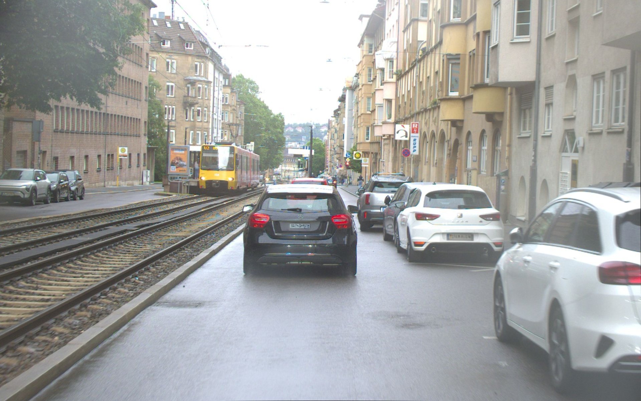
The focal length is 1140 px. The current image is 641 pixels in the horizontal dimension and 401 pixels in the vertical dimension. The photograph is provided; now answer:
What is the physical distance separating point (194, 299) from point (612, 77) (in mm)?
14836

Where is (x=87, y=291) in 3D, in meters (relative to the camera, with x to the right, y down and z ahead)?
(-3.11, 1.28, 15.43)

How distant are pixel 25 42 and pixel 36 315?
26.5 meters

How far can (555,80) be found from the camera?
31.8 m

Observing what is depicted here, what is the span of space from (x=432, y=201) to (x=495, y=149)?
2353 centimetres

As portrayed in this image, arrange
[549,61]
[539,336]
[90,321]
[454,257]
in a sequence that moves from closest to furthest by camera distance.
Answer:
[539,336] → [90,321] → [454,257] → [549,61]

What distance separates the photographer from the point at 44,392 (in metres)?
7.88

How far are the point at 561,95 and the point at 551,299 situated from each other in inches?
922

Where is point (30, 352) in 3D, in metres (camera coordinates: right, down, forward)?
(-2.55, 1.37, 10.14)

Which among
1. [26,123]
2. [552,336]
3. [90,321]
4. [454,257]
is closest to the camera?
[552,336]

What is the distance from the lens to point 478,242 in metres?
20.4

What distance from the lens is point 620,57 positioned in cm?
2503

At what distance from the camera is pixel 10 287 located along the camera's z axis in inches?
610

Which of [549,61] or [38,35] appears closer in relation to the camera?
[549,61]

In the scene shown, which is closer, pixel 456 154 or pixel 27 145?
pixel 456 154

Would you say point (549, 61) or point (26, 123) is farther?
point (26, 123)

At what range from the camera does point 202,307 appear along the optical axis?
13535 millimetres

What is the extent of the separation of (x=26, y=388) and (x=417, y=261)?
13767mm

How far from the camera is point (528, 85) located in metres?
35.9

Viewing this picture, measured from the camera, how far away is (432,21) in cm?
7636

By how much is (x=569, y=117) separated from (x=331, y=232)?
14739mm

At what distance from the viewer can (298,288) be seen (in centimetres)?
1652

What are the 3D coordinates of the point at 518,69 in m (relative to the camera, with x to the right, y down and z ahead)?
(5.84, -3.67, 33.38)
